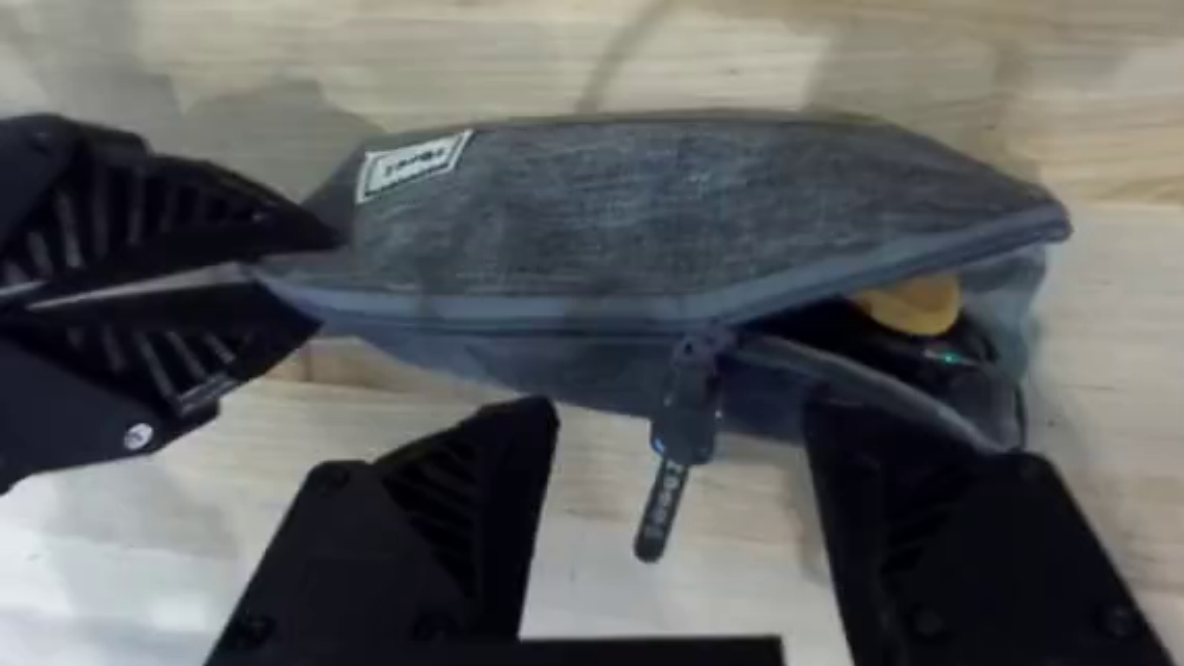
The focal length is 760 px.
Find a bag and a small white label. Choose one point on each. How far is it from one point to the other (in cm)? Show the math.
Bag: pixel (614, 266), depth ≈ 19.0 cm
Small white label: pixel (426, 158), depth ≈ 22.5 cm
Offset across the image ≈ 6.9 cm
Depth offset = 22.5 − 19.0 = 3.5 cm
Total distance = √(offset across the image² + depth offset²) = √(6.9² + 3.5²) = 7.7 cm
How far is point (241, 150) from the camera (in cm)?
28.0
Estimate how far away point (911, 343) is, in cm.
22.8
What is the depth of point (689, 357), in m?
0.20
